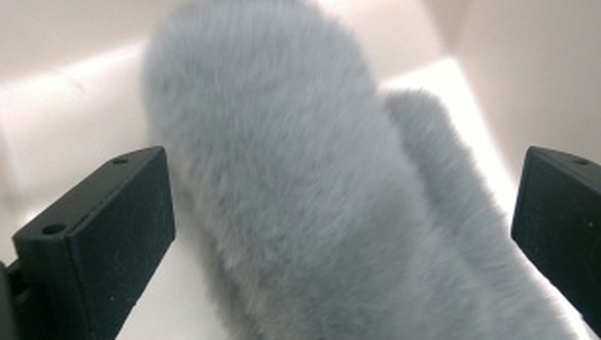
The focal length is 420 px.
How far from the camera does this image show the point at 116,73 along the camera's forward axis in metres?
0.192

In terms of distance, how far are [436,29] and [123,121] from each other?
0.163 meters

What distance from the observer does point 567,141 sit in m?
0.181

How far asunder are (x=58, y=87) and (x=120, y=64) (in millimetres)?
28

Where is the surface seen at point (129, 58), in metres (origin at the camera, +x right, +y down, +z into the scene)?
(-0.079, -0.051, 0.196)

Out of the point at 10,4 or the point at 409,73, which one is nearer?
the point at 10,4

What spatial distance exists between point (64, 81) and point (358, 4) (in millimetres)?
147

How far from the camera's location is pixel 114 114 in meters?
0.187

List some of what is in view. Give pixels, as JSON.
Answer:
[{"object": "mitten", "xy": [313, 196]}]

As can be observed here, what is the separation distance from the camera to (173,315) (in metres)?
0.173

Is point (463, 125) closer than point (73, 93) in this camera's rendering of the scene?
No

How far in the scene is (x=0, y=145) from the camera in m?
0.178

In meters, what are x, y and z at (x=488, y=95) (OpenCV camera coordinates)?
(0.095, -0.038, 0.207)

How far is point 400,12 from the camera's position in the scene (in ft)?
0.730

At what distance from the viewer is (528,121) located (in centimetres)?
19.6

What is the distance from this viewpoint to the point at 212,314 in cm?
17.4

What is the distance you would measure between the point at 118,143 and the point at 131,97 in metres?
0.022
